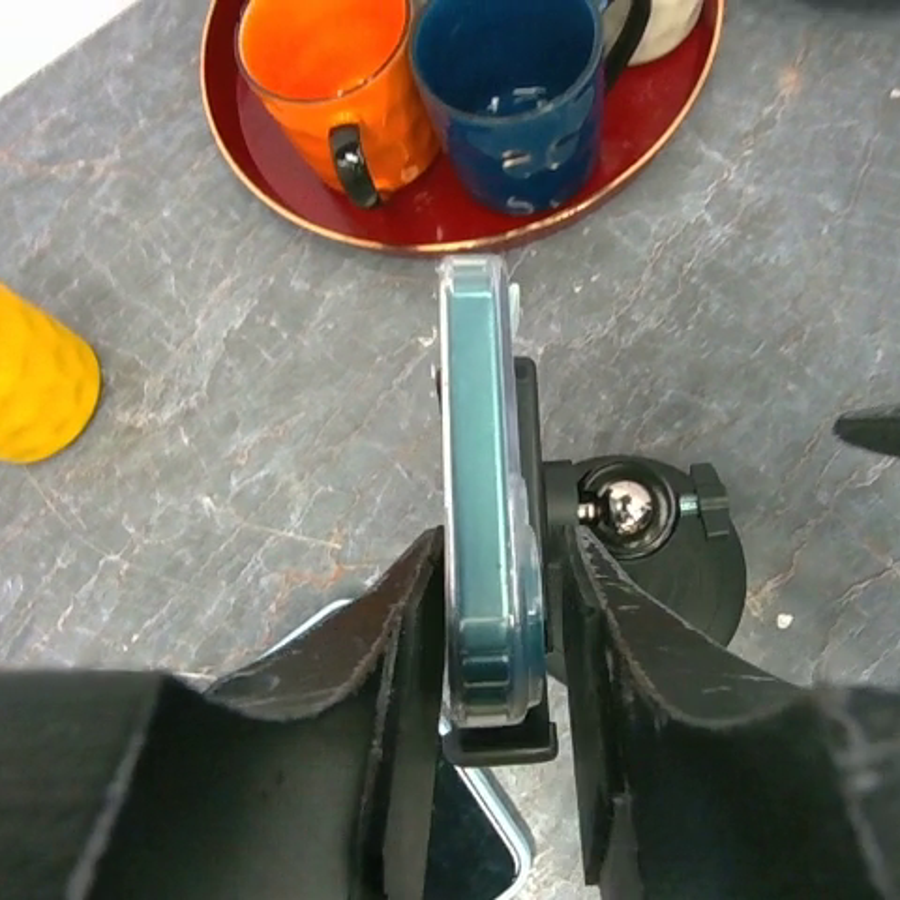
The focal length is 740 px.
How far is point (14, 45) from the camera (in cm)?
49.0
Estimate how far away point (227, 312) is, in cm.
41.5
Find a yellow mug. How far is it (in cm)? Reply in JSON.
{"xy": [0, 383], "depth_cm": 34.2}
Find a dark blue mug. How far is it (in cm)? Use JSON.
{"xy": [512, 74], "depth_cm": 38.7}
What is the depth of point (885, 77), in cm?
39.4
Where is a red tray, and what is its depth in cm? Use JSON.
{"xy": [430, 216], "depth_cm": 40.6}
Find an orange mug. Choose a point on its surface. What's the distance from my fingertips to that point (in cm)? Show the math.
Where the fingertips would meet: at (505, 544), depth ≈ 14.9 cm
Orange mug: at (325, 66), depth ≈ 39.7 cm
Forward = object depth - fingertip depth = 39.7 - 14.9 = 24.8 cm
Right of the fingertips ≈ -10.1 cm
Down from the fingertips ≈ -22.9 cm
Total distance = √(forward² + right² + down²) = √(24.8² + (-10.1)² + (-22.9)²) = 35.2 cm
